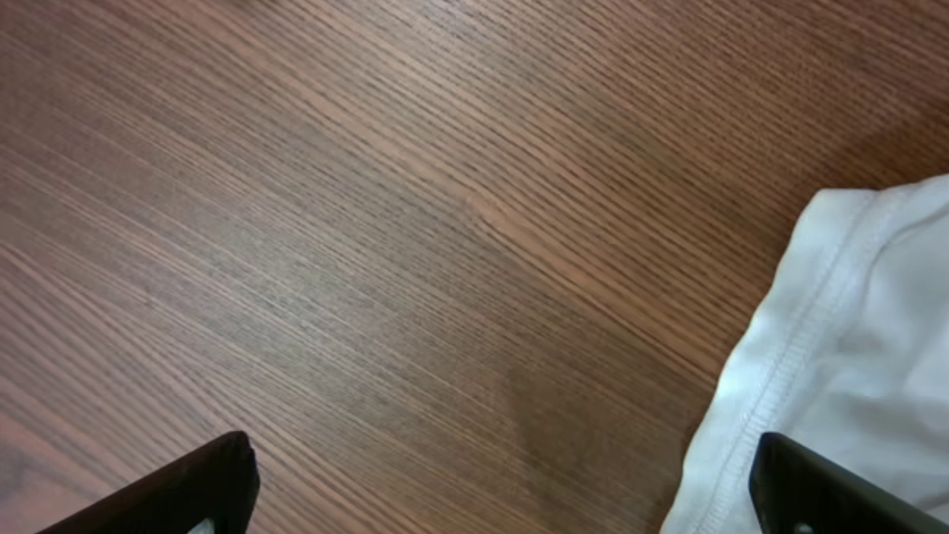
| remaining gripper advance to the white fabric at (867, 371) | 6cm |
| the white fabric L/R of the jaws | right |
